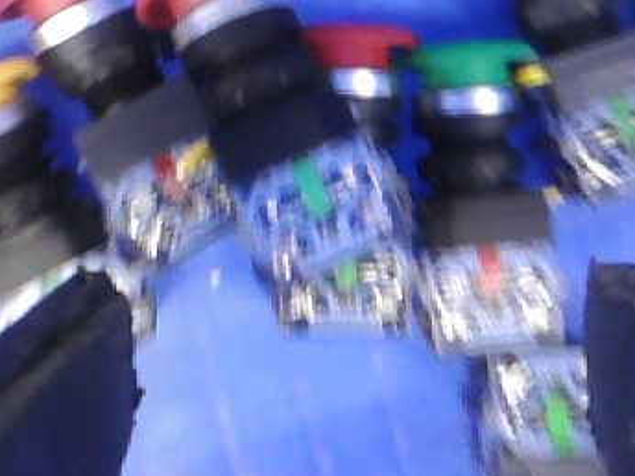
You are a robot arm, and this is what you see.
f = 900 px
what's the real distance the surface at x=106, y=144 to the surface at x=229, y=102 0.036 meters
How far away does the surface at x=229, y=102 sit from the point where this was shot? 0.203 meters
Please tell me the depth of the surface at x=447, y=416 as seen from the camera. 0.260 meters
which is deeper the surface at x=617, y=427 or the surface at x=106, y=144 The surface at x=106, y=144
